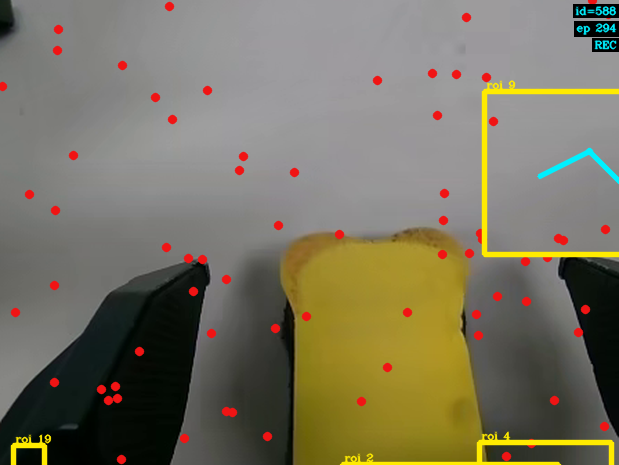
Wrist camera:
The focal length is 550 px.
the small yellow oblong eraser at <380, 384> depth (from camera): 0.090 m
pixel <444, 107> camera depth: 0.143 m
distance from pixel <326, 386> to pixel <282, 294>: 0.032 m
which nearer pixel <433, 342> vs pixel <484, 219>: pixel <433, 342>
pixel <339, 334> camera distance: 0.096 m
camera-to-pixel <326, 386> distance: 0.091 m
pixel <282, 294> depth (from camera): 0.119 m
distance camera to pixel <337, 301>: 0.099 m
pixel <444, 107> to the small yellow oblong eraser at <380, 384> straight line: 0.082 m
